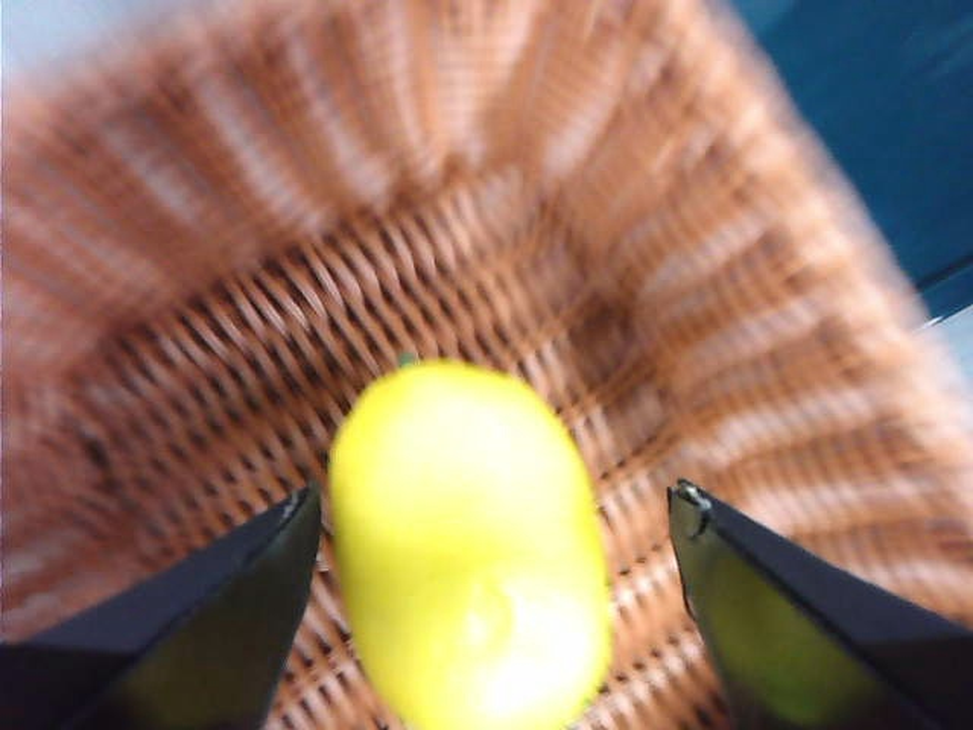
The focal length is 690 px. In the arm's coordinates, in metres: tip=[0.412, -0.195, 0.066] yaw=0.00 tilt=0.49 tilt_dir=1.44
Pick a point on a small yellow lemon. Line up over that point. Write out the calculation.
Small yellow lemon: at (469, 549)
Where the gripper would land: (497, 505)
Offset right in the image ≈ -0.006 m
Offset up in the image ≈ -0.007 m
Image right, in the arm's axes = (cos(yaw), sin(yaw)) = (cos(0.00), sin(0.00)) = (1.000, 0.000)
Image up, in the arm's axes = (-sin(yaw), cos(yaw)) = (0.000, 1.000)
Move = offset right × image right + offset up × image up = -0.006 × (1.000, 0.000) + (-0.007) × (0.000, 1.000) = (-0.006, -0.007) m
Target = tip + move = (0.412, -0.195) + (-0.006, -0.007) = (0.406, -0.202) m
Length of the move = √((-0.006)² + (-0.007)²) = 0.009 m
Lined up before moving (within 0.02 m)? 0.009 < 0.02, so yes
